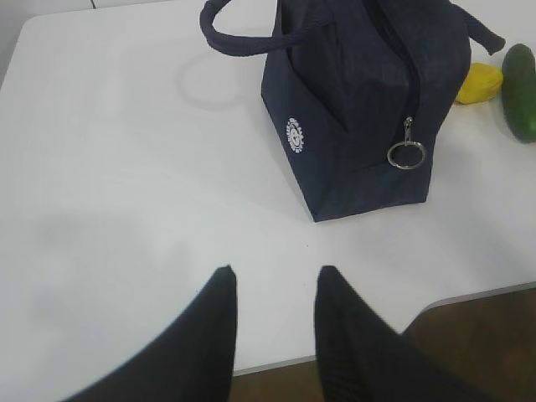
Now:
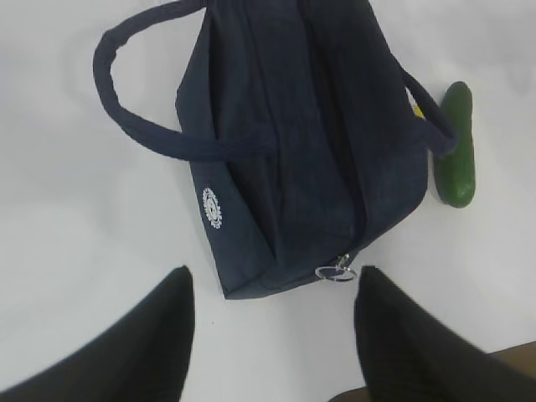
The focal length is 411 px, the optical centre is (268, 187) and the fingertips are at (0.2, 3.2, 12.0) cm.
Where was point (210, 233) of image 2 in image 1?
[294, 162]
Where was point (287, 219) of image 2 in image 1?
[348, 73]
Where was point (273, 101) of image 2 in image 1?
out of view
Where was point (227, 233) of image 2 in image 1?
[308, 149]
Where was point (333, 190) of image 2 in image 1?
[385, 52]
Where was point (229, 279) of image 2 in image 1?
[315, 198]
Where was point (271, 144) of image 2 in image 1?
[327, 17]
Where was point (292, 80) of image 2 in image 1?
out of view
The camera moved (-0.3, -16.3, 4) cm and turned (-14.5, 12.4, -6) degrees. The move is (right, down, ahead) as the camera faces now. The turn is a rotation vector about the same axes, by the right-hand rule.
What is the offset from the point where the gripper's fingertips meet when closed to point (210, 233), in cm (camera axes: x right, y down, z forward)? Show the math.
Match in image 1: (294, 162)
Lens distortion: small
Without the rotation = (294, 162) rotated by (14.5, -12.4, 6) degrees = (212, 51)
Shift in y = 51 - 233 = -182 px
Pixels from centre = 51 - 187 = -136 px
Depth = (focal length * move down - pixels from centre * move ahead) / shift = (411 * (-16.3) - (-136) * 4) / (-182) = (-6699.3 - (-544)) / (-182) = -6155.3 / (-182) = 33.8 cm
Right of the camera = (x - centre x) * depth / focal length = (210 - 268) * 33.8 / 411 = -4.8 cm
Down from the camera = (y - centre y) * depth / focal length = (233 - 187) * 33.8 / 411 = 3.8 cm
Offset = (right, down, depth) - fingertips = (-4.8, 3.8, 33.8) - (0.2, 3.2, 12.0) = (-5.0, 0.6, 21.8) cm
Between the fingers? no
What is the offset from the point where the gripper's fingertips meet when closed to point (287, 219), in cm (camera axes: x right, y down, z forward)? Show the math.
Match in image 1: (348, 73)
Lens distortion: small
Without the rotation = (348, 73) rotated by (14.5, -12.4, 6) degrees = (280, -41)
Shift in y = -41 - 219 = -260 px
Pixels from centre = -41 - 187 = -228 px
Depth = (focal length * move down - pixels from centre * move ahead) / shift = (411 * (-16.3) - (-228) * 4) / (-260) = (-6699.3 - (-912)) / (-260) = -5787.3 / (-260) = 22.3 cm
Right of the camera = (x - centre x) * depth / focal length = (287 - 268) * 22.3 / 411 = 1.0 cm
Down from the camera = (y - centre y) * depth / focal length = (219 - 187) * 22.3 / 411 = 1.7 cm
Offset = (right, down, depth) - fingertips = (1.0, 1.7, 22.3) - (0.2, 3.2, 12.0) = (0.8, -1.5, 10.3) cm
Between the fingers? no
